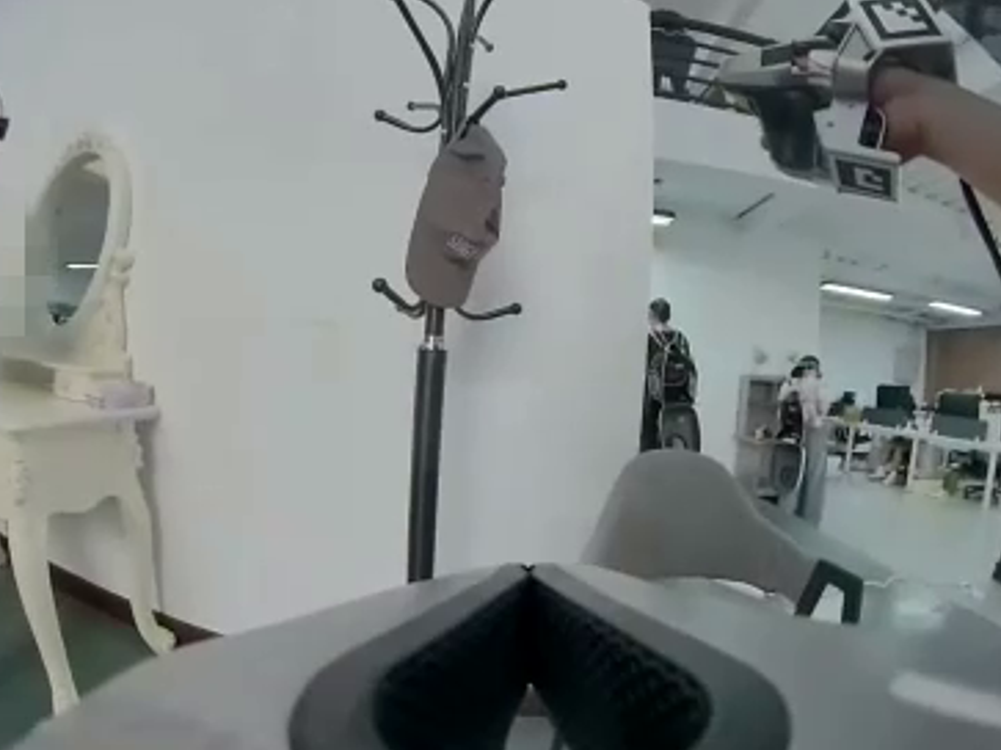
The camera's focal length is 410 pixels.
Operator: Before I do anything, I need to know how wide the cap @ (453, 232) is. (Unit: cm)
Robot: 12 centimeters
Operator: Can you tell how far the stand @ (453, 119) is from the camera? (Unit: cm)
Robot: 65 centimeters
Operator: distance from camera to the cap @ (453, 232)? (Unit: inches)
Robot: 23 inches
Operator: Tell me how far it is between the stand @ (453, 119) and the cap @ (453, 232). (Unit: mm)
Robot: 233 millimeters
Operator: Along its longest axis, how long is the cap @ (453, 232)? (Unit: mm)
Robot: 271 millimeters
